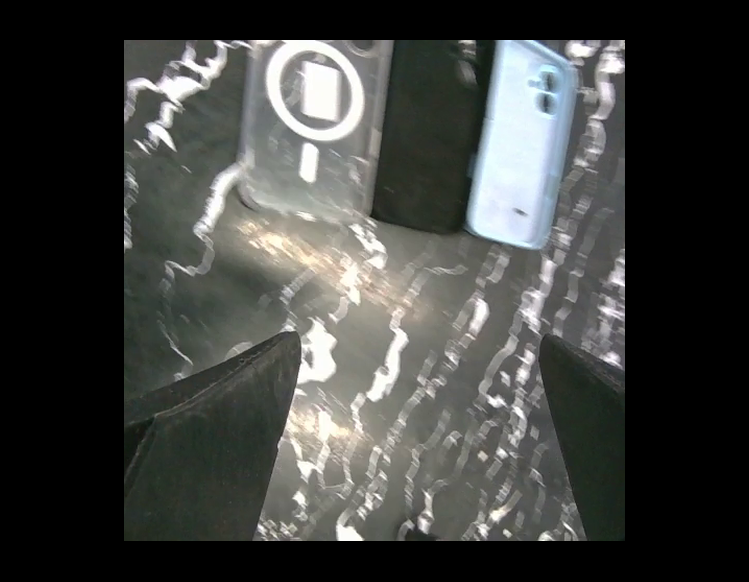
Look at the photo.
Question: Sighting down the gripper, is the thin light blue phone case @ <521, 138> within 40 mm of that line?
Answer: nope

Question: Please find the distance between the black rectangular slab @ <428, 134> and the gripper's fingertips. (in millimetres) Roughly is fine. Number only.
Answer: 181

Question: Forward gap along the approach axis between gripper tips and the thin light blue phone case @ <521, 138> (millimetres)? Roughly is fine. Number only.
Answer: 215

